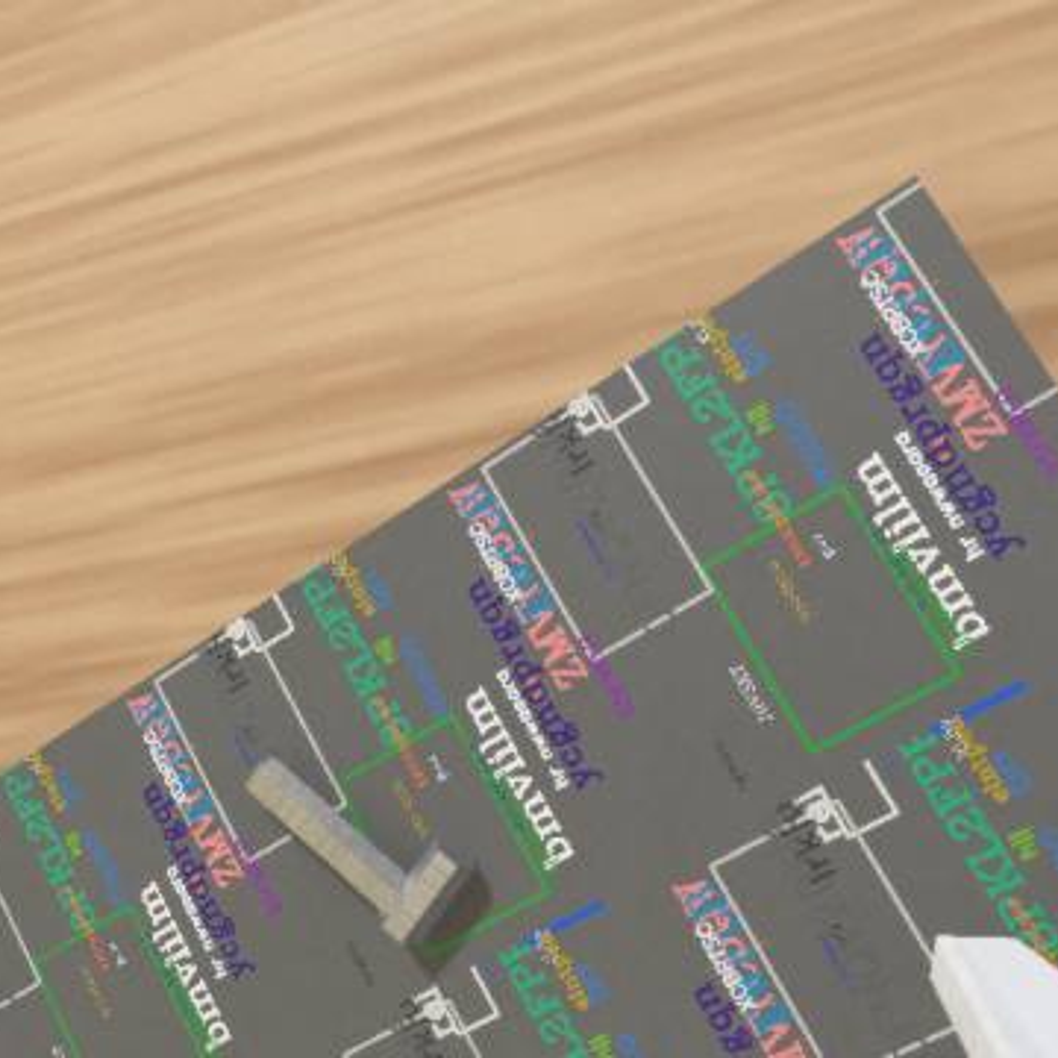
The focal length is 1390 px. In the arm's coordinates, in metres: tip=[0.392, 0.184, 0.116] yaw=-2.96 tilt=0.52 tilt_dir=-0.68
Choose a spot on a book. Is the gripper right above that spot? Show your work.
Book: pixel (692, 742)
Going straight down, the gripper lands at: (652, 786)
Offset right in the image ~ 0.006 m
Offset up in the image ~ 0.007 m
Image right, in the arm's axes = (cos(yaw), sin(yaw)) = (cos(-2.96), sin(-2.96)) = (-0.984, -0.181)
Image up, in the arm's axes = (-sin(yaw), cos(yaw)) = (0.181, -0.984)
Move = offset right * image right + offset up * image up = 0.006 * (-0.984, -0.181) + 0.007 * (0.181, -0.984) = (-0.005, -0.008) m
Goal = tip + move = (0.392, 0.184) + (-0.005, -0.008) = (0.387, 0.176) m
Distance to move = sqrt((-0.005)**2 + (-0.008)**2) = 0.009 m
Lined up (within 0.02 m)? 0.009 < 0.02, so yes
